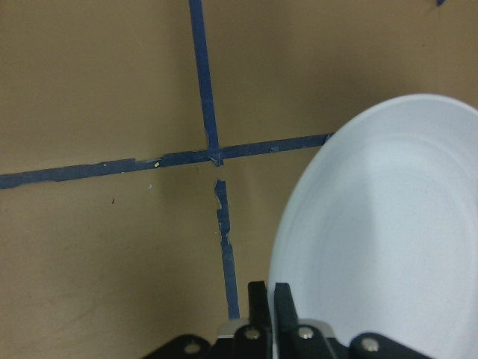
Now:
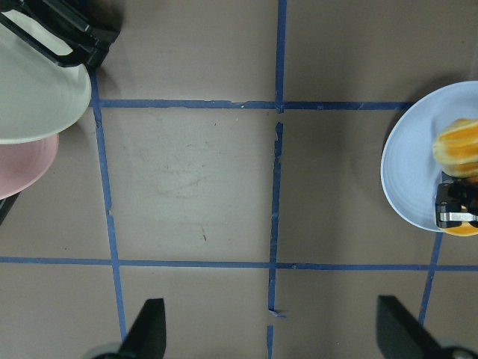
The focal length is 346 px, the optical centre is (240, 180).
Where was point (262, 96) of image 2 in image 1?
[186, 143]
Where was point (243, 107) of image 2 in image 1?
[157, 165]
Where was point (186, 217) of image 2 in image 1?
out of view
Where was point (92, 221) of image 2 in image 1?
out of view
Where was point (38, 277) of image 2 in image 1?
out of view
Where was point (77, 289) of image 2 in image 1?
out of view
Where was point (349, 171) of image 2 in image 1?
hidden
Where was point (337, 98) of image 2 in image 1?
[294, 133]
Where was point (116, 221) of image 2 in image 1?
out of view
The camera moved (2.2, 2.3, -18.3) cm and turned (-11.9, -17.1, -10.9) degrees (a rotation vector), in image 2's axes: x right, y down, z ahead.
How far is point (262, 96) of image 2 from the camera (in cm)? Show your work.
Match in image 1: (186, 143)
Lens distortion: small
With the camera's turn undone = (186, 143) rotated by (11.9, 17.1, 10.9) degrees = (305, 67)
Shift in x = 305 - 262 = 43 px
Pixels from centre = 305 - 240 = 65 px
Depth = (focal length · move right - pixels from centre · move ahead) / shift = (346 · 2.2 - 65 · (-18.3)) / 43 = (761.2 - (-1189.5)) / 43 = 1950.7 / 43 = 45.4 cm
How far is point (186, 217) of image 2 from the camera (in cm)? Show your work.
Match in image 1: out of view, so can't triangulate
Estimated depth ≈ 50.7 cm
